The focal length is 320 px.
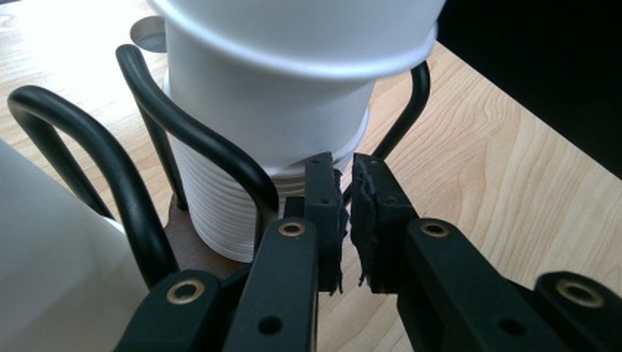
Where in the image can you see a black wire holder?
(198, 138)

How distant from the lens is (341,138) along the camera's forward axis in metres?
0.096

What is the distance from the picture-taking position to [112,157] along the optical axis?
0.066 meters

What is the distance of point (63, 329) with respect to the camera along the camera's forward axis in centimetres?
7.0

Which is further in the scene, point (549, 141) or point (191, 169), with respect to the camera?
point (549, 141)

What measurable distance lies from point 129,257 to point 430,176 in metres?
0.221

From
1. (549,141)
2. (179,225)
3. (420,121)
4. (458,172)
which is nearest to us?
(179,225)

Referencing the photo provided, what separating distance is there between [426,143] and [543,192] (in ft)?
0.365

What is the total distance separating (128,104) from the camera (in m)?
0.230

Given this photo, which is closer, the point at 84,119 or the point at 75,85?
the point at 84,119

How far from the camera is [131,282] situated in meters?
0.099

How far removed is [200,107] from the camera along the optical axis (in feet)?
0.306

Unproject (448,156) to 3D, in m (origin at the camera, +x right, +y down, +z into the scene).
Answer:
(0.118, -0.017, 0.273)

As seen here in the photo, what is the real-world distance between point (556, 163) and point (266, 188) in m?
0.333

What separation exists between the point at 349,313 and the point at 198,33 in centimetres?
16.9

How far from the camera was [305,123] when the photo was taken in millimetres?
93

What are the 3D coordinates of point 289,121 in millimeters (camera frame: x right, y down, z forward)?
(-6, -16, 91)

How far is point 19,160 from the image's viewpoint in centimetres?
6.0
